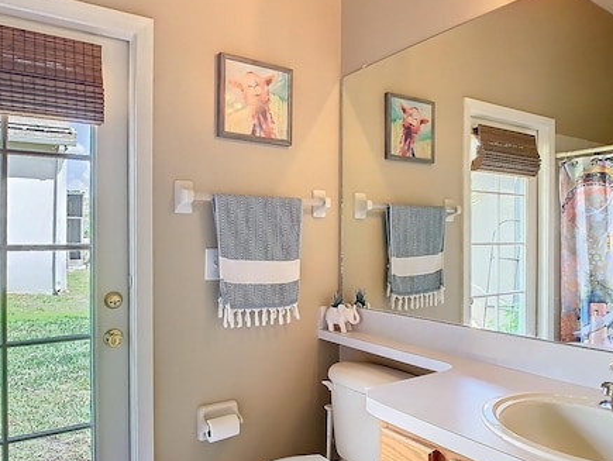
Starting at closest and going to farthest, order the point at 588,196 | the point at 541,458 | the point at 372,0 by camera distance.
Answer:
the point at 541,458
the point at 588,196
the point at 372,0

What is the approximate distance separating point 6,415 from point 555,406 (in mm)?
1656

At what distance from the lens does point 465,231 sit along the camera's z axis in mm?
1744

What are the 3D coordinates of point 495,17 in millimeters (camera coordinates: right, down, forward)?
(650, -729, 1651)

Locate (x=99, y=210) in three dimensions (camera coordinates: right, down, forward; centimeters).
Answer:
(-74, -7, 167)

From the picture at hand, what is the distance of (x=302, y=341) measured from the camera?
81.5 inches

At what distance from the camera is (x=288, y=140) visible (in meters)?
2.04

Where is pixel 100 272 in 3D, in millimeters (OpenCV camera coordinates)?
(-737, 154, 1665)

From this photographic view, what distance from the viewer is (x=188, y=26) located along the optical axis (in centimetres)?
181

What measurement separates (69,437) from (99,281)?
56 centimetres

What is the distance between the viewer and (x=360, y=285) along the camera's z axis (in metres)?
2.14

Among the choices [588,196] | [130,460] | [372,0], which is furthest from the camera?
[372,0]

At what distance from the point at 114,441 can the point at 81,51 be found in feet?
4.56

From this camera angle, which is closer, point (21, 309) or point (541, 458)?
point (541, 458)

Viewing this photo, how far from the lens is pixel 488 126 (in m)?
1.67

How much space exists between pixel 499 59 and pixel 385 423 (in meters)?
1.27

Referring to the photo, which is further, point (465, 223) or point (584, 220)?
point (465, 223)

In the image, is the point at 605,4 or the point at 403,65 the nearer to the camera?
the point at 605,4

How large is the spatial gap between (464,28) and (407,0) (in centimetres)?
33

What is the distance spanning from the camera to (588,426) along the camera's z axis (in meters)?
1.12

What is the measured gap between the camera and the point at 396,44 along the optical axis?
1.99m

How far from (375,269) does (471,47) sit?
3.15ft

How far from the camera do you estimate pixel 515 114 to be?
159 cm
